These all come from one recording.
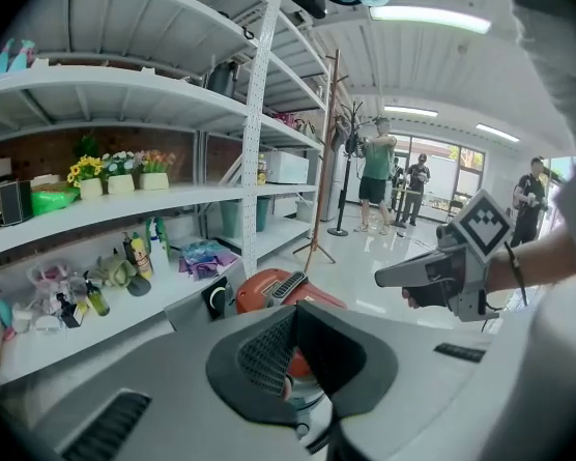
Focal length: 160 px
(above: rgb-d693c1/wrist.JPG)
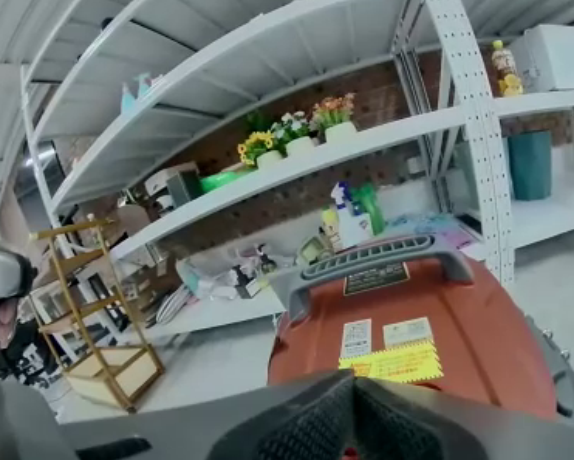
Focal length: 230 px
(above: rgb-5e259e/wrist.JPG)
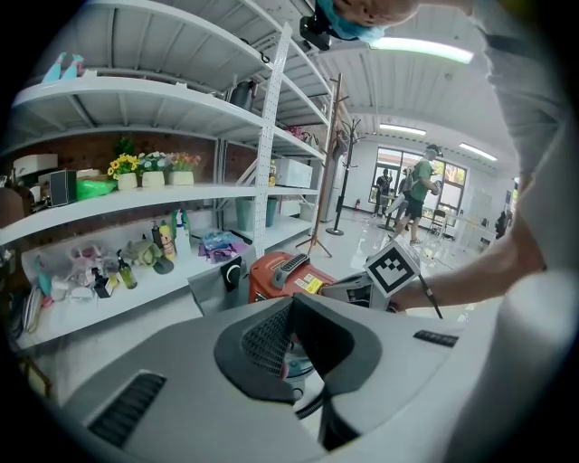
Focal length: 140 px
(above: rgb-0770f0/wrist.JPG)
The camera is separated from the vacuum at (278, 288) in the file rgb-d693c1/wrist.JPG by 12 inches.
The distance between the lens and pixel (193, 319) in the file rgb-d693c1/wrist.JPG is 13 inches.
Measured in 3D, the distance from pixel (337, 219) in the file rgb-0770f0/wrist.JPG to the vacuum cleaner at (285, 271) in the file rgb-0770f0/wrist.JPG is 75 inches.
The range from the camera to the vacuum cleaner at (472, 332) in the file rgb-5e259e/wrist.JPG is 4 inches.
